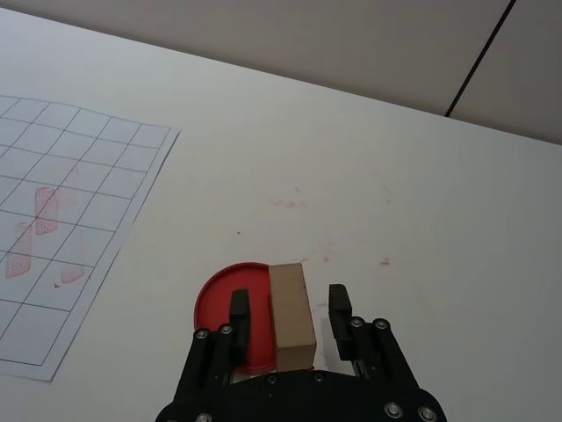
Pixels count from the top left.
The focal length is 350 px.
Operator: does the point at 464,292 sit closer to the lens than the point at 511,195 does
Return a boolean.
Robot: True
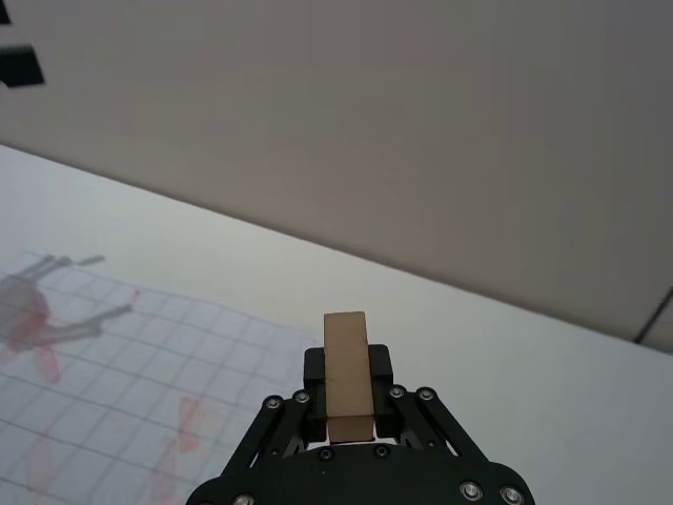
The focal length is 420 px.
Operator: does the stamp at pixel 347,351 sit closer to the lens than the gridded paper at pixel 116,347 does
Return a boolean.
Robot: True
